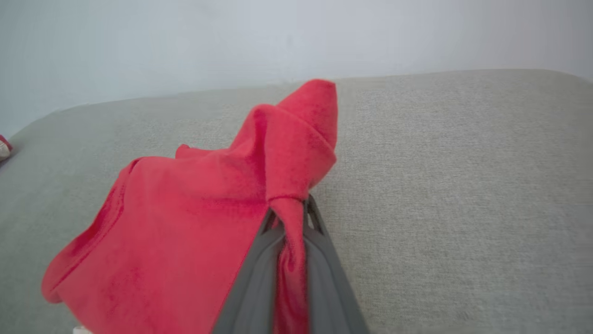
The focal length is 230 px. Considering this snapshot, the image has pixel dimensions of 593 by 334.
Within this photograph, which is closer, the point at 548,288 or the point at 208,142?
the point at 548,288

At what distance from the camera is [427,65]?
470mm

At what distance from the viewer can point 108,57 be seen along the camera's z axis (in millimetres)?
565

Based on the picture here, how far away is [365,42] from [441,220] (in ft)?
1.400

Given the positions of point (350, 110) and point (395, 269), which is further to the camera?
point (350, 110)

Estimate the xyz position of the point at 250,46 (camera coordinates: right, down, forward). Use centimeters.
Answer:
(-10.2, -30.6, 49.9)

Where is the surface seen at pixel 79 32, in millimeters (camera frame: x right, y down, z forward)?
(-529, -372, 526)

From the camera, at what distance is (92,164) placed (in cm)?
32.2

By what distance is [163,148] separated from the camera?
304 millimetres

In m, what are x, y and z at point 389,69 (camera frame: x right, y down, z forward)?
(0.201, -0.249, 0.490)

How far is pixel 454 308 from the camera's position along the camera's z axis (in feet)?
0.458

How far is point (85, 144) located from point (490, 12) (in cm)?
74.7

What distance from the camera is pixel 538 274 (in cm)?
14.0

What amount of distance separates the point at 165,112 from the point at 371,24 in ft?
1.360

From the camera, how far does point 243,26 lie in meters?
0.471

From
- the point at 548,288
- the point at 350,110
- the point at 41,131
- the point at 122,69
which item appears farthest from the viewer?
the point at 122,69

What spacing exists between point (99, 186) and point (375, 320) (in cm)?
33.8

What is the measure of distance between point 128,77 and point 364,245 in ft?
2.441

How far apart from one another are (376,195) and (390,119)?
10.6 centimetres

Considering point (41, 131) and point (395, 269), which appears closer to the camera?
point (395, 269)

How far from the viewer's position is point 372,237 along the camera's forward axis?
0.174 metres

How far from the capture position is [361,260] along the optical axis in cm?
16.6

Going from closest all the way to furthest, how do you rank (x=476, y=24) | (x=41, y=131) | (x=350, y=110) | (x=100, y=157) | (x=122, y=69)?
(x=350, y=110)
(x=100, y=157)
(x=476, y=24)
(x=41, y=131)
(x=122, y=69)
